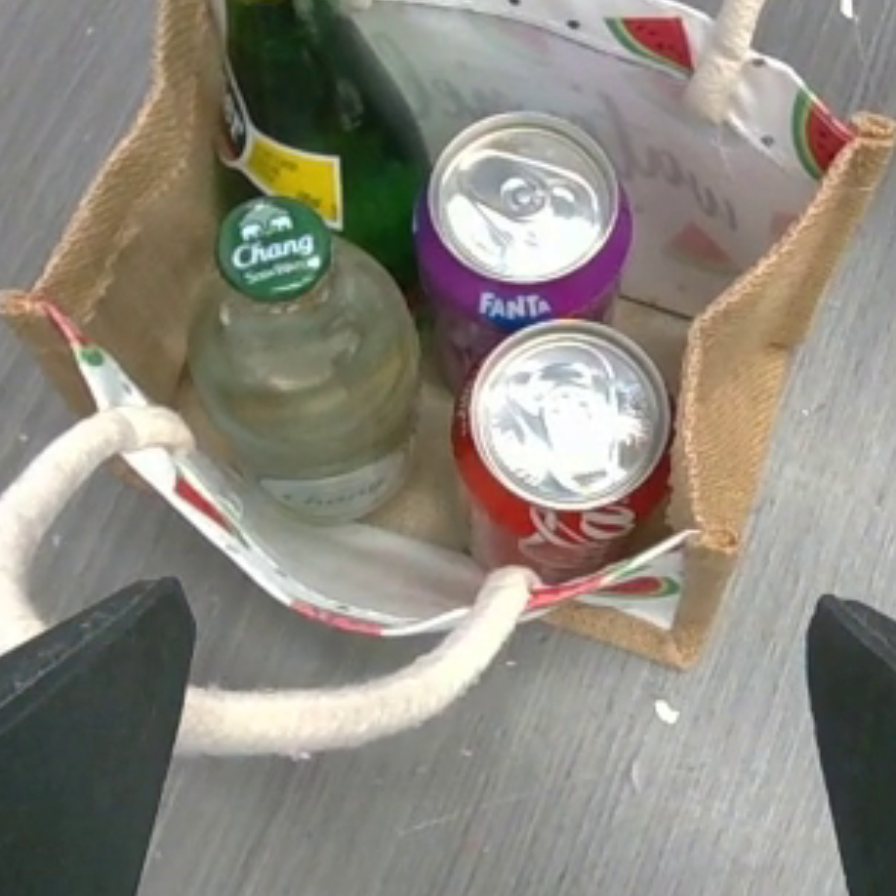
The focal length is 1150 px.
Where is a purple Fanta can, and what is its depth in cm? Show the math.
Location: (522, 221)
Endpoints: (422, 276), (619, 187)
Apparent size = sqrt((619 - 422)^2 + (276 - 187)^2) = 216 px
Actual size ≈ 6.2 cm
Depth = focal length * actual size / apparent size = 1150 * 6.2 / 216 = 33.0 cm
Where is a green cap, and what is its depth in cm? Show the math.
Location: (273, 241)
Endpoints: (218, 251), (329, 251)
Apparent size = 329 - 218 = 111 px
Actual size ≈ 2.5 cm
Depth = focal length * actual size / apparent size = 1150 * 2.5 / 111 = 25.9 cm
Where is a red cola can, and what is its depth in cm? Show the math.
Location: (560, 417)
Endpoints: (543, 326), (590, 574)
Apparent size = sqrt((590 - 543)^2 + (574 - 326)^2) = 252 px
Actual size ≈ 7.1 cm
Depth = focal length * actual size / apparent size = 1150 * 7.1 / 252 = 32.4 cm
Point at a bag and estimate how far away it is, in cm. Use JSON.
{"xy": [751, 183], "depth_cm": 33.6}
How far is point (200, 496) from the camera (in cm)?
29.4
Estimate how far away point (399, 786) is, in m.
0.397
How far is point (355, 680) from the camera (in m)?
0.408
